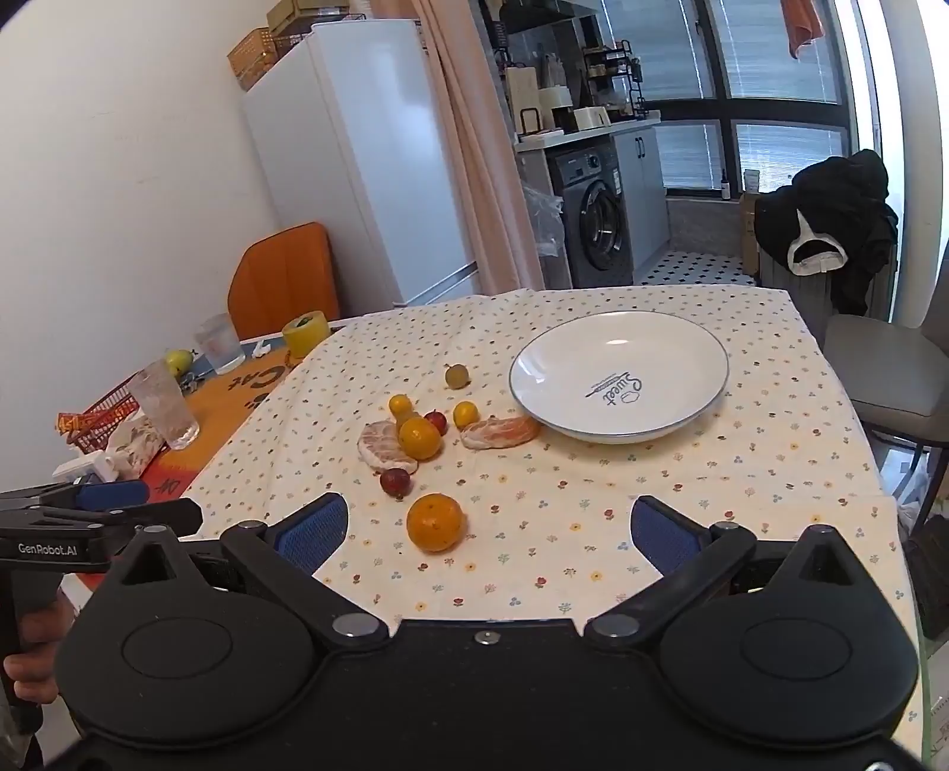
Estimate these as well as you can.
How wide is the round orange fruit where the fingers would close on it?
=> That'd be about 0.044 m.
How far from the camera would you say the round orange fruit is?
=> Estimated at 0.300 m.
